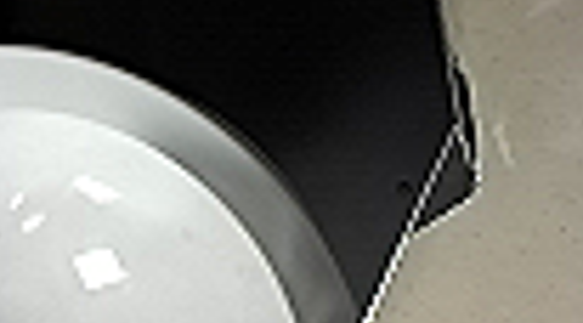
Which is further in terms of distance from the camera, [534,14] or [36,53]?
[534,14]

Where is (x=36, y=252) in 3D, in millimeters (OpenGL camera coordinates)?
(-87, -31, -167)

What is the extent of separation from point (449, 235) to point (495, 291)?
3.88 inches

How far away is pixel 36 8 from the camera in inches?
19.18

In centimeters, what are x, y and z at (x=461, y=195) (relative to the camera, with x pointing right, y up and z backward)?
(13.9, -2.8, -43.8)

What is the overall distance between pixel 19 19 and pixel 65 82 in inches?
16.91

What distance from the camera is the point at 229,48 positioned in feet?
1.318

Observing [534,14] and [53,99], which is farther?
[534,14]

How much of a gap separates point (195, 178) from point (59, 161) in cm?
5.3

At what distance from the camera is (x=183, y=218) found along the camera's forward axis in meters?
0.151

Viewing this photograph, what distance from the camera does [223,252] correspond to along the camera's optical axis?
5.75 inches

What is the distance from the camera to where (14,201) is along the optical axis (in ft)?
0.539

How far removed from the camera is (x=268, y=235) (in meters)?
0.137

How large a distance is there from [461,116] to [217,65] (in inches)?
7.79

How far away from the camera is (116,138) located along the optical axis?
145 millimetres

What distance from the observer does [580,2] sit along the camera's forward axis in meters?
0.626
